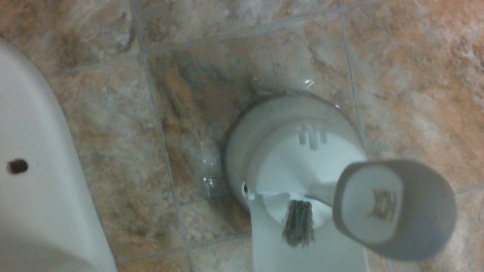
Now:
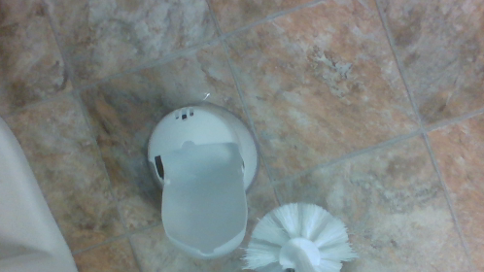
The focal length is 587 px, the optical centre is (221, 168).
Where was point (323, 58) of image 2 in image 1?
[469, 54]
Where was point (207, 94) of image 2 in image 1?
[311, 82]
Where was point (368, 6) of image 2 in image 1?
out of view
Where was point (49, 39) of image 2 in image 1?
out of view
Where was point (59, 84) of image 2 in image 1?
[123, 43]
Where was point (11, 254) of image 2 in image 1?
[41, 257]
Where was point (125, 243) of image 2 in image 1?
[183, 257]
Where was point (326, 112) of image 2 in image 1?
[462, 125]
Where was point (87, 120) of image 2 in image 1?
[154, 97]
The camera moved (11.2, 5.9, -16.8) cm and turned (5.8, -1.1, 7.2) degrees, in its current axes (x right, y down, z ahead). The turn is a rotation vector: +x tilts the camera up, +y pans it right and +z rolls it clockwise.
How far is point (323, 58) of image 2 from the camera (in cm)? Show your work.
Match in image 1: (469, 54)
Lens distortion: small
Corrected for the turn = (469, 54) rotated by (-5.8, 1.1, -7.2) degrees = (466, 83)
Shift in x = 466 - 323 = 143 px
Pixels from centre = 466 - 221 = 245 px
Depth = (focal length * move right - pixels from centre * move ahead) / shift = (587 * 11.2 - 245 * (-16.8)) / 143 = (6574.4 - (-4116)) / 143 = 10690.4 / 143 = 74.8 cm
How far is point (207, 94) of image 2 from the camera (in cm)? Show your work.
Match in image 1: (311, 82)
Lens distortion: small
Corrected for the turn = (311, 82) rotated by (-5.8, 1.1, -7.2) degrees = (314, 131)
Shift in x = 314 - 207 = 107 px
Pixels from centre = 314 - 221 = 93 px
Depth = (focal length * move right - pixels from centre * move ahead) / shift = (587 * 11.2 - 93 * (-16.8)) / 107 = (6574.4 - (-1562.4)) / 107 = 8136.8 / 107 = 76.0 cm
